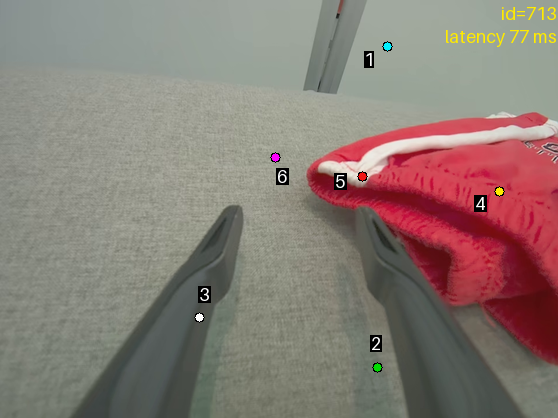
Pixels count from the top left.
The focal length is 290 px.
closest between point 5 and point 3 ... Point 3.
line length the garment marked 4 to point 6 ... 4.4 inches.
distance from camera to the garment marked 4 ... 3.9 inches.
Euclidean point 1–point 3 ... 23.8 inches.
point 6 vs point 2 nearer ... Point 2.
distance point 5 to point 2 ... 2.8 inches.
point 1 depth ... 20.3 inches.
